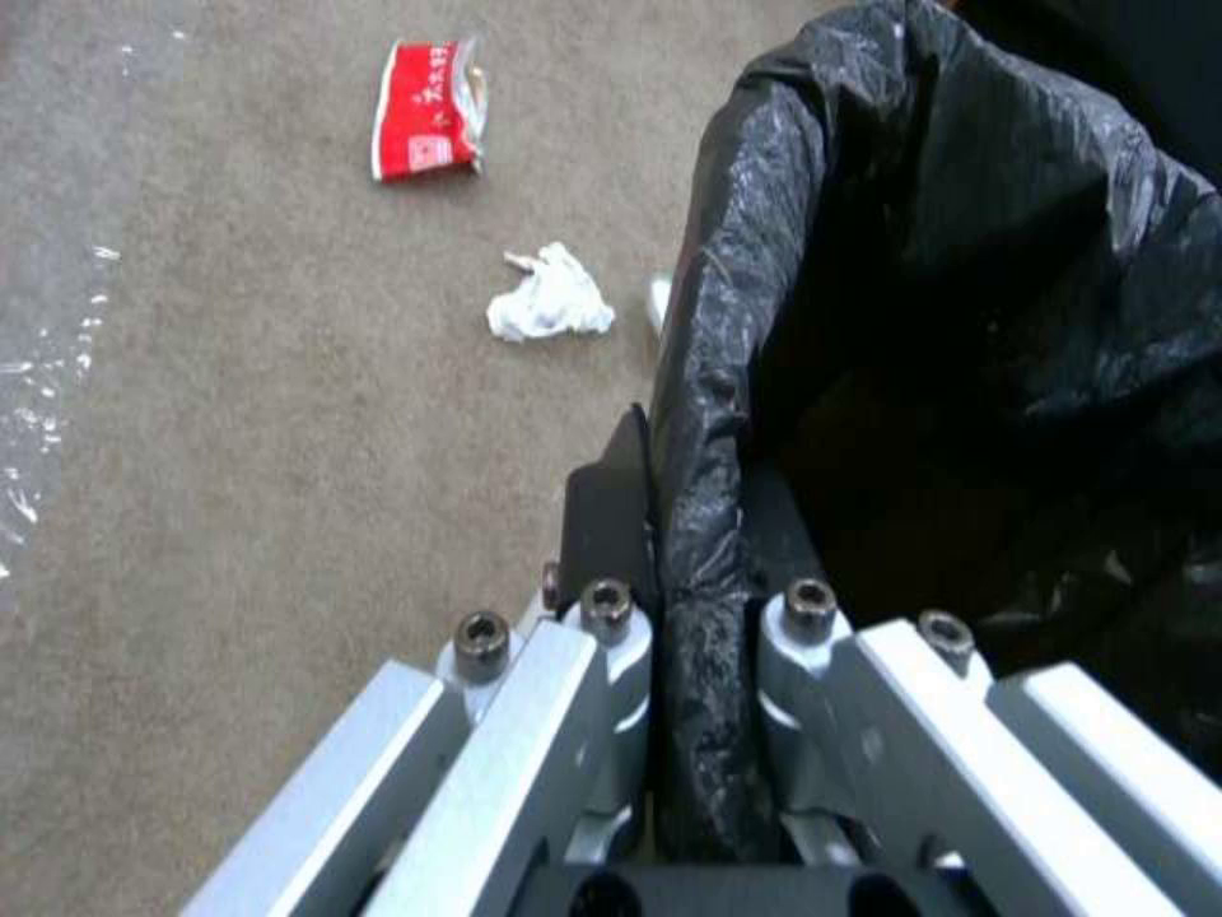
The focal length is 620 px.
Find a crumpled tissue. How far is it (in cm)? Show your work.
Position in the image: (550, 296)
Edges: (493, 297), (597, 285)
Span in the image = √((597 - 493)² + (297 - 285)²) = 105 px
Physical span ≈ 9.5 cm
Depth = focal length × physical span / span in the image = 620 × 9.5 / 105 = 56.1 cm
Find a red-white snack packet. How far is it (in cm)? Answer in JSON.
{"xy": [427, 110], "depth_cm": 57.6}
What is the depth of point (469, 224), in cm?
57.2
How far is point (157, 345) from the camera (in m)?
0.415
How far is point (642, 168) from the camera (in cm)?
71.5
